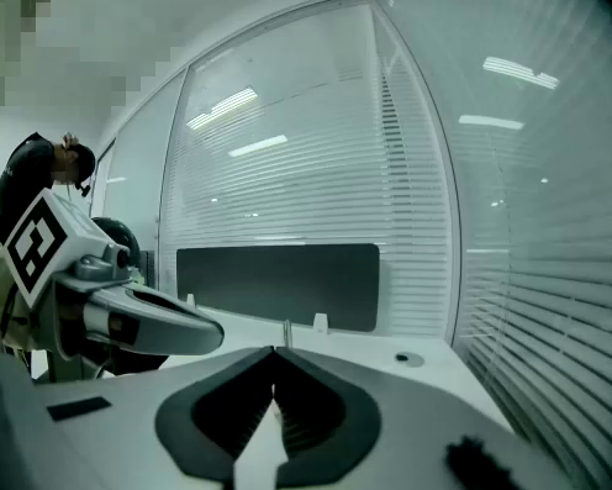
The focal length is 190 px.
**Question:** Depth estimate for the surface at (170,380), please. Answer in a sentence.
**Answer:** In camera coordinates, the surface at (170,380) has a depth of 49mm.

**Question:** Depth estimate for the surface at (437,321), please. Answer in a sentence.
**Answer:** In camera coordinates, the surface at (437,321) has a depth of 465mm.

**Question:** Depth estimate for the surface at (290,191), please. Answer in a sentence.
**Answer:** In camera coordinates, the surface at (290,191) has a depth of 606mm.

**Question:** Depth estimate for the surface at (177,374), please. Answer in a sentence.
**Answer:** In camera coordinates, the surface at (177,374) has a depth of 54mm.

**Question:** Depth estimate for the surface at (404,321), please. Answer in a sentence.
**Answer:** In camera coordinates, the surface at (404,321) has a depth of 493mm.

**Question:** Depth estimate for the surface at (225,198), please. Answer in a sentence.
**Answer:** In camera coordinates, the surface at (225,198) has a depth of 680mm.

